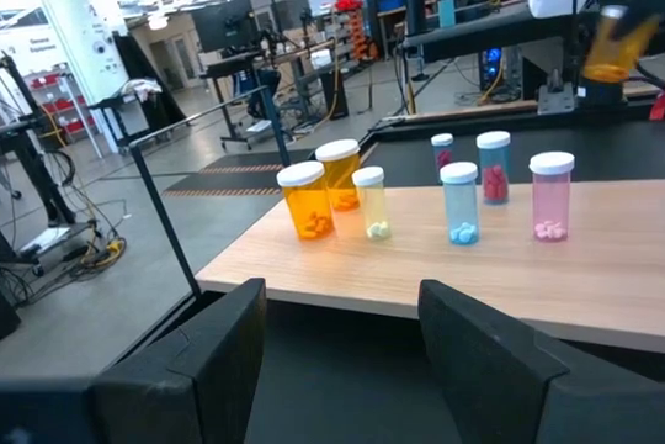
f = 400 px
Okay, and how long is the pink bottle? I need it in cm. A rough figure will do. Number only.
6
